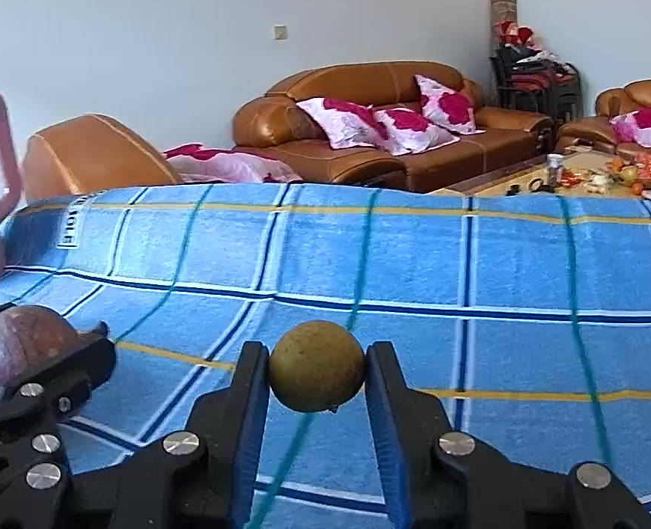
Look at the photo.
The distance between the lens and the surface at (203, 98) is 2.37 meters.
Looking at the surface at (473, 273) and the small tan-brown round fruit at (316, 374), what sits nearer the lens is the small tan-brown round fruit at (316, 374).
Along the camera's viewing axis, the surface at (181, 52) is 2.21 meters out.
